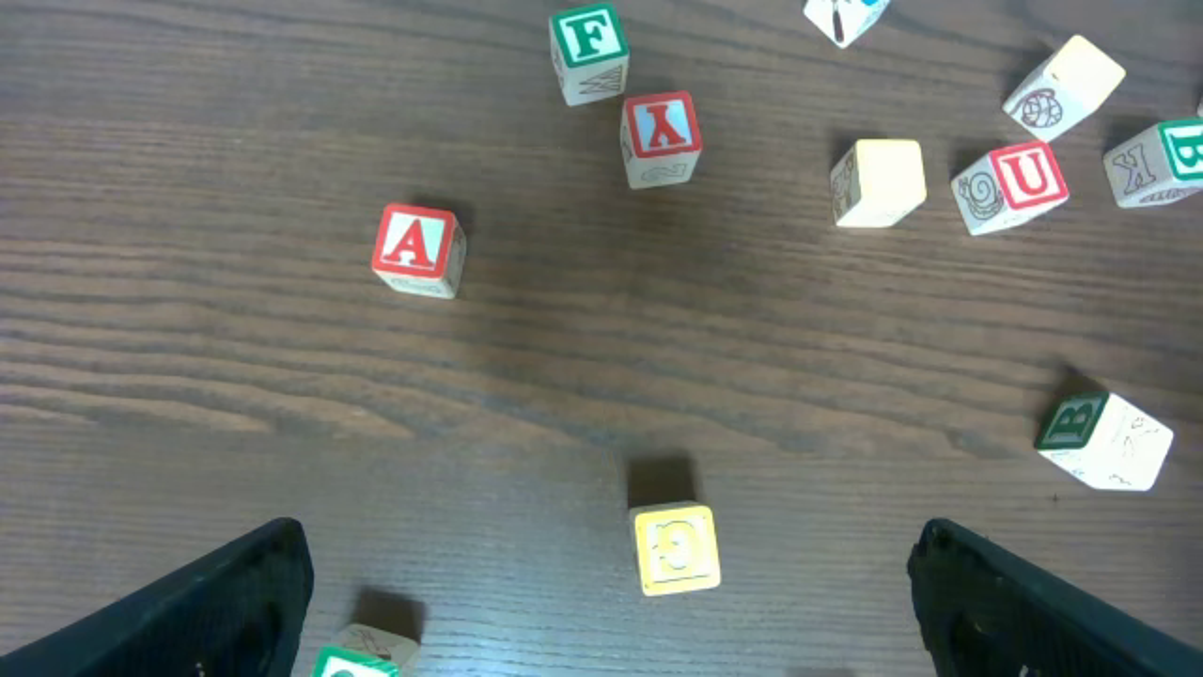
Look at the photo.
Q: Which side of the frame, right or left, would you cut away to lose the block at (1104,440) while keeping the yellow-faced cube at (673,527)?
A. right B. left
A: A.
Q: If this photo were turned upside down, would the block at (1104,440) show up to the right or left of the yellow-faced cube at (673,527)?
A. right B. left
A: B.
